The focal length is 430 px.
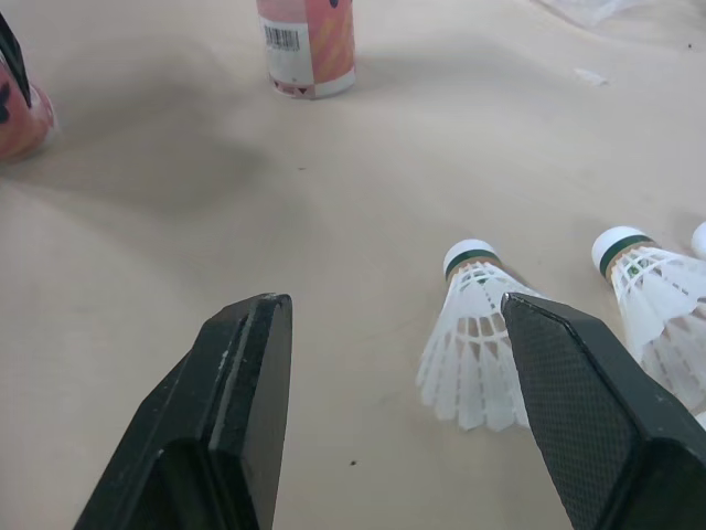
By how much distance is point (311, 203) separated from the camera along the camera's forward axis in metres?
0.221

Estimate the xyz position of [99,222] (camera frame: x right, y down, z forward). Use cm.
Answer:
(-12.9, -2.2, 21.7)

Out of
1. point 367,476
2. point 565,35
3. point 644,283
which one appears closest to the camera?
point 367,476

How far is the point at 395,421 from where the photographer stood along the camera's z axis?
14.7cm

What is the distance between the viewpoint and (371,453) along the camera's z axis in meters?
0.136

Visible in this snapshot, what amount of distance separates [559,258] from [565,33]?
0.265 meters

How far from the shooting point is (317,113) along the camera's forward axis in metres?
0.278

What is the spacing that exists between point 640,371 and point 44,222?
10.09 inches

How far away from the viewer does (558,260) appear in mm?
192

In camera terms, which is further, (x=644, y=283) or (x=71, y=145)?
(x=71, y=145)

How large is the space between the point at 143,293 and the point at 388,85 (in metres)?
0.213

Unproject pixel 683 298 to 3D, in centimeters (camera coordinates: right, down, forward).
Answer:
(12.3, 1.2, 15.9)

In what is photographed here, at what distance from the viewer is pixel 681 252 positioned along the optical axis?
19.4 cm

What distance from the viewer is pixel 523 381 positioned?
0.092 meters

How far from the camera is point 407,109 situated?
0.281 meters

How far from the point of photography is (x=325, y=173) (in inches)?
9.33

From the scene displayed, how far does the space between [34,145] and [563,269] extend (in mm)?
306

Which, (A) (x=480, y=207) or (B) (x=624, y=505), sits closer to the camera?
(B) (x=624, y=505)

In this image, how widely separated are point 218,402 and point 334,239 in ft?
0.487

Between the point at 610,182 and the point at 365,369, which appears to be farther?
the point at 610,182

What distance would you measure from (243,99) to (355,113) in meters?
0.077

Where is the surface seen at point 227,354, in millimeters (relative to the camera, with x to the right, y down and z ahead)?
(-20, 14, 67)

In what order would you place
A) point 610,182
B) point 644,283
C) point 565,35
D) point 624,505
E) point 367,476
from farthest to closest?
1. point 565,35
2. point 610,182
3. point 644,283
4. point 367,476
5. point 624,505
